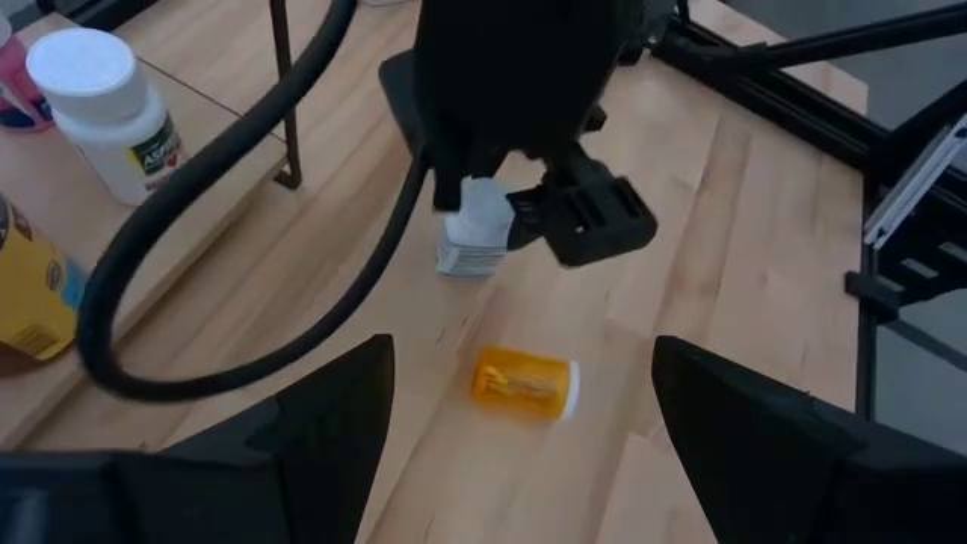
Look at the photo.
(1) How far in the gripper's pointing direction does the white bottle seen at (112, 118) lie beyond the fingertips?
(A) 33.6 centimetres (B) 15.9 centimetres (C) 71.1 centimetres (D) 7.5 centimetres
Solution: (B) 15.9 centimetres
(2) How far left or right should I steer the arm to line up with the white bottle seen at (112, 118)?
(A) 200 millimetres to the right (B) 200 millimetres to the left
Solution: (B) 200 millimetres to the left
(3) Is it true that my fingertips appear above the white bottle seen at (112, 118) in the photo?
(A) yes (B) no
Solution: (B) no
